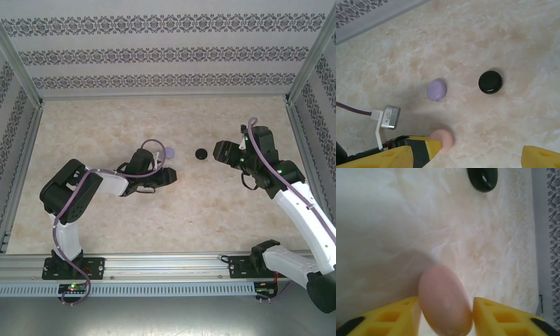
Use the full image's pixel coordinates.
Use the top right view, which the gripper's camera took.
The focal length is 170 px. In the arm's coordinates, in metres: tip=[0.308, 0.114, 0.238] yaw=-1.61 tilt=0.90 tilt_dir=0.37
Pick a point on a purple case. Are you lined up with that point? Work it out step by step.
Purple case: pixel (437, 90)
Spot straight below the gripper: (524, 152)
Gap right in the image ≈ -0.173 m
Gap up in the image ≈ 0.134 m
Image right, in the arm's axes = (cos(yaw), sin(yaw)) = (cos(-1.61), sin(-1.61)) = (-0.039, -0.999)
Image up, in the arm's axes = (-sin(yaw), cos(yaw)) = (0.999, -0.039)
Move = gap right · image right + gap up · image up = -0.173 · (-0.039, -0.999) + 0.134 · (0.999, -0.039) = (0.141, 0.168) m
New position = tip + move = (0.308, 0.114) + (0.141, 0.168) = (0.449, 0.282) m
Length of the move = √(0.141² + 0.168²) = 0.219 m
Lined up (within 0.02 m)? 0.219 ≥ 0.02, so no
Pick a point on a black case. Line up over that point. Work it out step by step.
Black case: pixel (491, 81)
Spot straight below the gripper: (524, 152)
Gap right in the image ≈ -0.045 m
Gap up in the image ≈ 0.132 m
Image right, in the arm's axes = (cos(yaw), sin(yaw)) = (cos(-1.61), sin(-1.61)) = (-0.039, -0.999)
Image up, in the arm's axes = (-sin(yaw), cos(yaw)) = (0.999, -0.039)
Move = gap right · image right + gap up · image up = -0.045 · (-0.039, -0.999) + 0.132 · (0.999, -0.039) = (0.134, 0.040) m
New position = tip + move = (0.308, 0.114) + (0.134, 0.040) = (0.442, 0.154) m
Length of the move = √(0.134² + 0.040²) = 0.140 m
Lined up before moving (within 0.02 m)? 0.140 ≥ 0.02, so no
